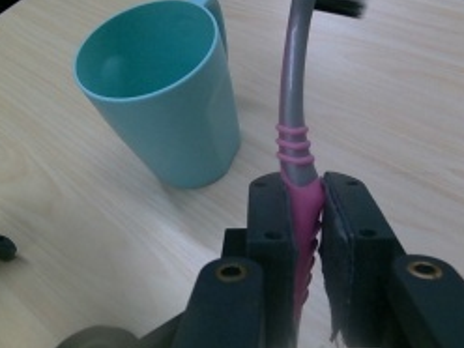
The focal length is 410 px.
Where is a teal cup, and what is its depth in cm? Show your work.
Position in the image: (152, 79)
Edges: (143, 4), (169, 183)
Apparent size = √((169 - 143)² + (183 - 4)²) = 181 px
True size ≈ 11.8 cm
Depth = focal length × true size / apparent size = 410 × 11.8 / 181 = 26.7 cm
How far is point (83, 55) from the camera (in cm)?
24.1
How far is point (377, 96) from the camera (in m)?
0.315
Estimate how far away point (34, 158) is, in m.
0.337
